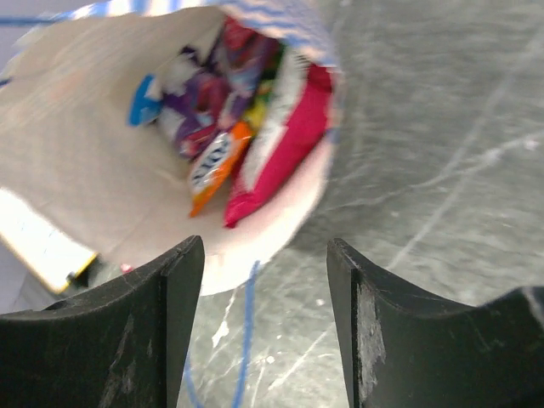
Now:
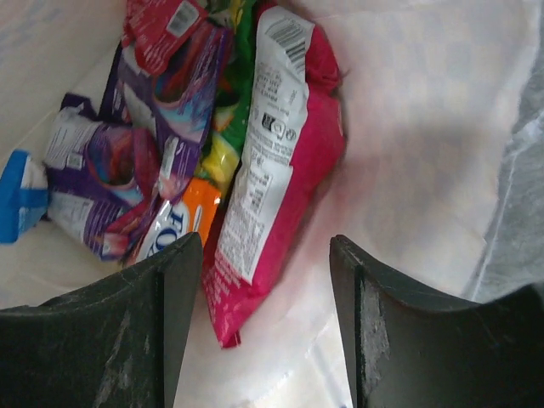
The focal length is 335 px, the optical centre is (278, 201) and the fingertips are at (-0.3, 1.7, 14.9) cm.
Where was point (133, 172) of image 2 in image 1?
[209, 106]
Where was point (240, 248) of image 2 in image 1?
[250, 171]
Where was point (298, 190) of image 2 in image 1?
[292, 145]
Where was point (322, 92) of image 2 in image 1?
[317, 86]
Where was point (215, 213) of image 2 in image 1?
[246, 146]
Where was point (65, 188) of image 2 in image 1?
[171, 105]
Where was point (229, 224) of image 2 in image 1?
[249, 155]
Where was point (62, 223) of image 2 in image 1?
[163, 128]
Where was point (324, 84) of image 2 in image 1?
[319, 82]
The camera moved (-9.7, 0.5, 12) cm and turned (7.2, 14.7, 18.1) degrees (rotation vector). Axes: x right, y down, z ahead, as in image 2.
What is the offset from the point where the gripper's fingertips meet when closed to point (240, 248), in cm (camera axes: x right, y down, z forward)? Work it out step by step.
Match in image 1: (250, 171)
Lens distortion: small
Corrected for the turn = (250, 171) rotated by (-7.2, -14.7, -18.1) degrees = (159, 237)
Shift in x = 159 − 240 = -81 px
Pixels from centre = 159 − 278 = -119 px
Depth = (focal length × move right − pixels from centre × move ahead) / shift = (335 × (-9.7) − (-119) × 12) / (-81) = (-3249.5 − (-1428)) / (-81) = -1821.5 / (-81) = 22.5 cm
Right of the camera = (x − centre x) × depth / focal length = (240 − 278) × 22.5 / 335 = -2.6 cm
Down from the camera = (y − centre y) × depth / focal length = (248 − 201) × 22.5 / 335 = 3.2 cm
From the fingertips = (right, down, depth) − fingertips = (-2.6, 3.2, 22.5) − (-0.3, 1.7, 14.9) = (-2.3, 1.5, 7.6) cm
Between the fingers? no
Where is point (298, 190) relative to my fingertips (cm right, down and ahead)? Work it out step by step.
Match in image 1: (292, 145)
Lens distortion: small
Corrected for the turn = (292, 145) rotated by (-7.2, -14.7, -18.1) degrees = (195, 198)
Shift in x = 195 − 298 = -103 px
Pixels from centre = 195 − 278 = -83 px
Depth = (focal length × move right − pixels from centre × move ahead) / shift = (335 × (-9.7) − (-83) × 12) / (-103) = (-3249.5 − (-996)) / (-103) = -2253.5 / (-103) = 21.9 cm
Right of the camera = (x − centre x) × depth / focal length = (298 − 278) × 21.9 / 335 = 1.3 cm
Down from the camera = (y − centre y) × depth / focal length = (190 − 201) × 21.9 / 335 = -0.7 cm
From the fingertips = (right, down, depth) − fingertips = (1.3, -0.7, 21.9) − (-0.3, 1.7, 14.9) = (1.6, -2.4, 7.0) cm
Between the fingers? no
